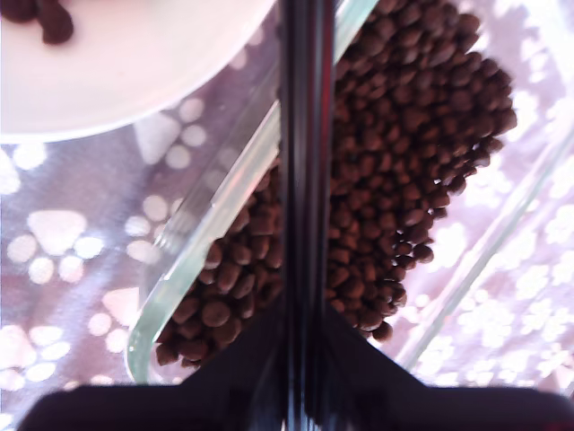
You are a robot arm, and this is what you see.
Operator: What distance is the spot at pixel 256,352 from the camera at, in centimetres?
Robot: Roughly 8.9 centimetres
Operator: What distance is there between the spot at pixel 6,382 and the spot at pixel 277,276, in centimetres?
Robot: Roughly 12.2 centimetres
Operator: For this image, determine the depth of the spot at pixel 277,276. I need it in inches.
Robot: Roughly 6.0 inches
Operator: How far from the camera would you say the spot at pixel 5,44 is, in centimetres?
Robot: Roughly 9.5 centimetres
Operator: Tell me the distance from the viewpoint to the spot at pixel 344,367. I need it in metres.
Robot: Roughly 0.083 metres
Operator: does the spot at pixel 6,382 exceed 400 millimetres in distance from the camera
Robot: No
